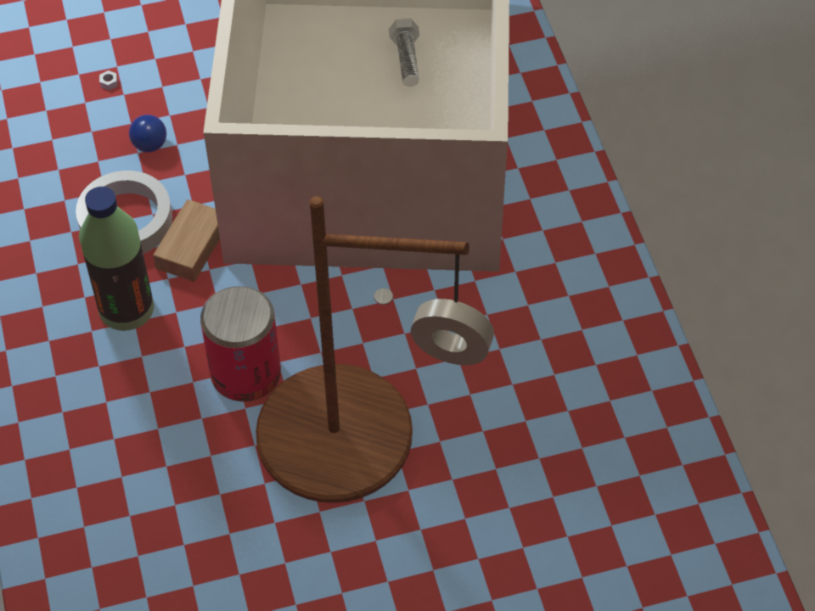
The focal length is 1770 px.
Compare the depth of the nut located at (110, 83) and the can located at (241, 343). Which is farther? Reply in plain English. -> The nut is farther.
Based on this photo, what's the distance between the block located at (188, 241) and the nut located at (110, 83)? No need to be exact. Reply in plain English. -> Around 1 foot.
Estimate how far the point at (296, 19) lies from the can located at (241, 343) in the physical scene. No need to be exact. Reply in plain English. -> Approximately 2 feet.
I want to know how far the ball located at (148, 133) is from the camera. No need to be exact. Reply in plain English. -> 7 feet from the camera.
